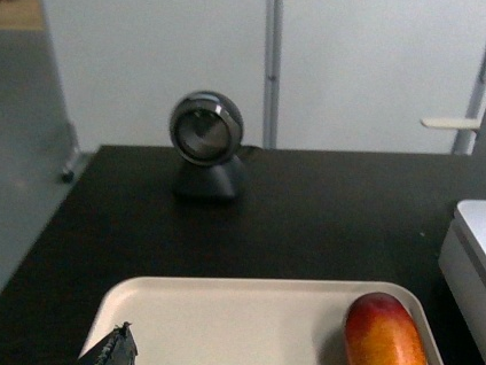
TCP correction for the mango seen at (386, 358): Right: 2.9 in / down: 7.1 in.
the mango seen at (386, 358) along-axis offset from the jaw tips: 6.4 in.
